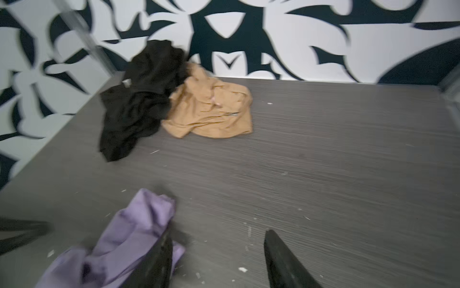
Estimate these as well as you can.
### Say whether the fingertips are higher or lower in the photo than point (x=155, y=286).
higher

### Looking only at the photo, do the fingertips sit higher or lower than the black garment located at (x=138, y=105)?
lower

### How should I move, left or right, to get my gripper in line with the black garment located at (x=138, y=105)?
left

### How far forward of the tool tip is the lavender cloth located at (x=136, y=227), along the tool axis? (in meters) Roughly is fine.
about 0.16 meters

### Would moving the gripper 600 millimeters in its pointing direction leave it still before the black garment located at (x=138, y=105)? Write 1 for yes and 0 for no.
0

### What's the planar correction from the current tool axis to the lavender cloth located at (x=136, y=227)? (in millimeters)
left: 166 millimeters, then down: 196 millimeters

